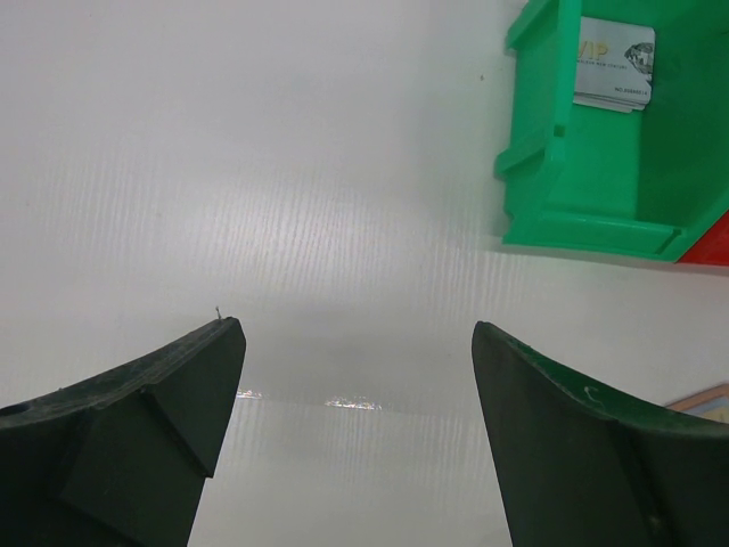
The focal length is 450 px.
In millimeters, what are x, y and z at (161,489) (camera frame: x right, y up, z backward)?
(-44, -44, -93)

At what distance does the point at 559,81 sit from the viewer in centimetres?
23.6

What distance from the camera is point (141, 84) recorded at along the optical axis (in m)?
0.28

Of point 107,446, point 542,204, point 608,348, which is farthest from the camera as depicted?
point 608,348

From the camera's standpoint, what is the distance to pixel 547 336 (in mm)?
312

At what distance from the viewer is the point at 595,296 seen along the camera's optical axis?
0.32 meters

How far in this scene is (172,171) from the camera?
286 mm

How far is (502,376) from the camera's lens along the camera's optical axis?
0.370 ft

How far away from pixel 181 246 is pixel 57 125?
108 millimetres

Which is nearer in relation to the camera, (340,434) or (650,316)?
(340,434)

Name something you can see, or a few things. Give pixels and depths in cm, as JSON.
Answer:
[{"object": "card holder", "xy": [702, 399], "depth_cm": 32.3}, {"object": "silver card", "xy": [614, 64], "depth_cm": 31.0}, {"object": "green bin", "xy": [592, 171], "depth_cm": 31.5}]

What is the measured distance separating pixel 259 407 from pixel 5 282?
176 mm

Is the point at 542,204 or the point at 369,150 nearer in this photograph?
the point at 542,204

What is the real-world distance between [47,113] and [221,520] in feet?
0.93

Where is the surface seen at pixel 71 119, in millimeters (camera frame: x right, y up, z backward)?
(-189, 101, -280)

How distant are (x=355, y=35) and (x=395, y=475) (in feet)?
0.98

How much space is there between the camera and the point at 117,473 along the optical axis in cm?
7.7

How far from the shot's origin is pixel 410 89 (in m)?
0.30
